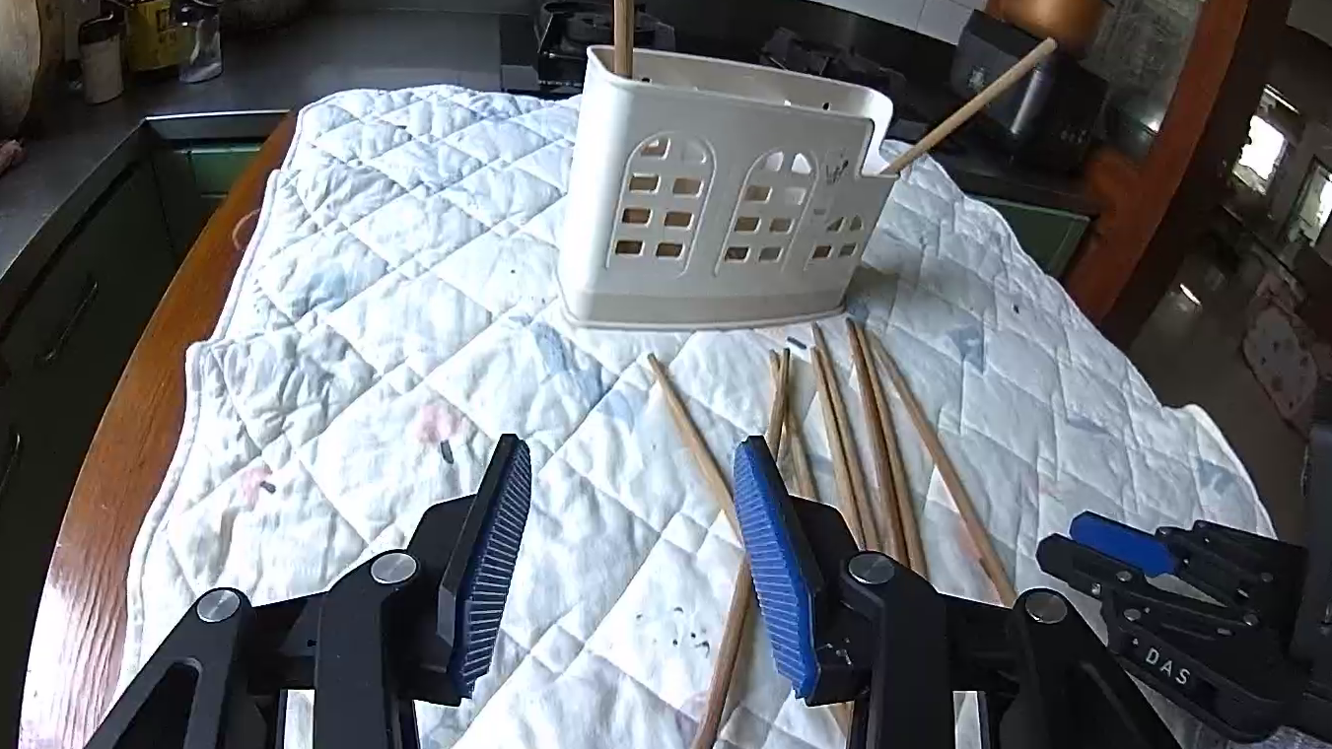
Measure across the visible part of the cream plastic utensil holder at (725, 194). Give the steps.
True span: about 15.7 cm
Opposite edges: (713, 327), (747, 64)
Span in pixels = sqrt((747 - 713)^2 + (327 - 64)^2) = 265 px
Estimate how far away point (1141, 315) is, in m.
1.011
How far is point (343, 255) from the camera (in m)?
0.355
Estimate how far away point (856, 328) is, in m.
0.385
